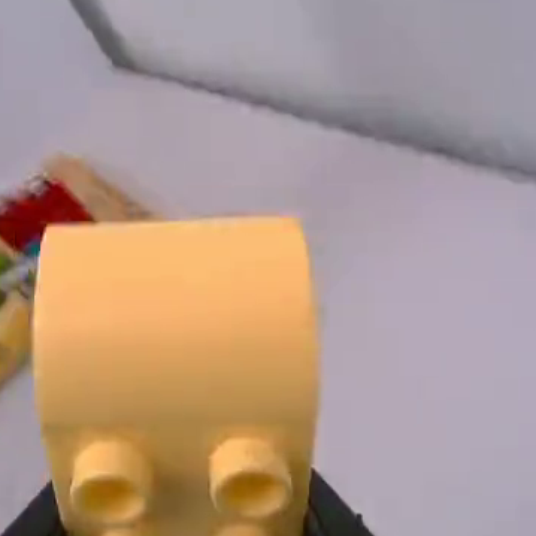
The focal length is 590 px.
Input: To point the jaws dead-on at the yellow plastic block at (175, 329), how much should they move horizontally and vertically in the gripper's frame in cm?
Output: 0.2 cm left, 4.0 cm up
